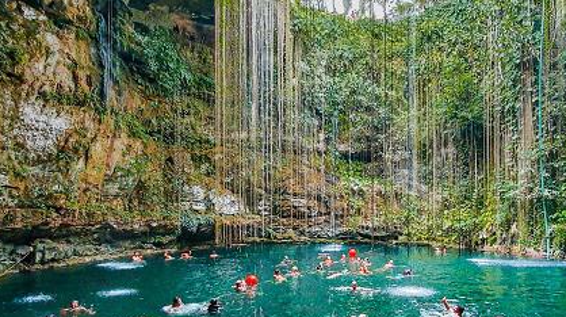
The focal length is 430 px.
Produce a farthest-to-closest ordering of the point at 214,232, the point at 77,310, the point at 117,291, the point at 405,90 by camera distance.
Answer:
the point at 405,90, the point at 214,232, the point at 117,291, the point at 77,310

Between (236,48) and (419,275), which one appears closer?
(419,275)

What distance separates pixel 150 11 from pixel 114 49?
4.16 m

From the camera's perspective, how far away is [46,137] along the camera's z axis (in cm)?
1594

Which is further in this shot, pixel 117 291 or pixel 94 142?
pixel 94 142

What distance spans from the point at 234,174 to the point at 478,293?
51.8ft

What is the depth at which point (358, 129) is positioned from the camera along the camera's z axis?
30.7 meters

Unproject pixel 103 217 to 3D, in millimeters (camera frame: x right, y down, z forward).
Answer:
(-7089, 2410, 17507)

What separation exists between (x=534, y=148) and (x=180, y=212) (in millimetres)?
16975

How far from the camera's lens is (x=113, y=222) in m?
17.9

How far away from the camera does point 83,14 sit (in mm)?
18634

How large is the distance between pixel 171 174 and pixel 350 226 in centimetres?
1082

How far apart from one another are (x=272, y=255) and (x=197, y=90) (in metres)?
10.8

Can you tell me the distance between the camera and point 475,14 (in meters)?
25.4

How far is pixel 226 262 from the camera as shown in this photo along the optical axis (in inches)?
695

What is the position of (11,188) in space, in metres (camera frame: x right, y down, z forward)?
(-8.34, 1.01, 13.89)

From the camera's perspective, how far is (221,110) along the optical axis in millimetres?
21739

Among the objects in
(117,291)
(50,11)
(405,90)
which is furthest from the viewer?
(405,90)

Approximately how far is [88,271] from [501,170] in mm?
20402

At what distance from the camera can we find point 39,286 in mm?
12357

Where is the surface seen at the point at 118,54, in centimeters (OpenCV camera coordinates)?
(-779, -486, 2178)

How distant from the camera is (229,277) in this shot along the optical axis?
14.3m

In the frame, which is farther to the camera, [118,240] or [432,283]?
[118,240]
